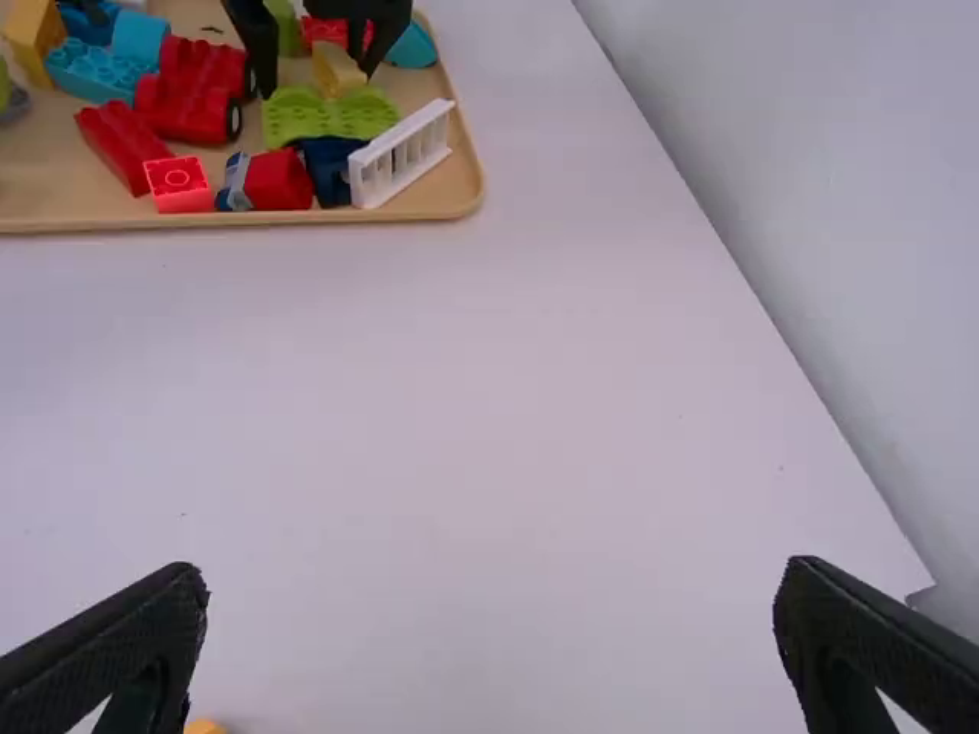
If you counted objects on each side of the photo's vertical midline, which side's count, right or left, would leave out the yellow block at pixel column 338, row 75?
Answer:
Right.
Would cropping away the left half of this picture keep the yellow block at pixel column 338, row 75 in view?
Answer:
No.
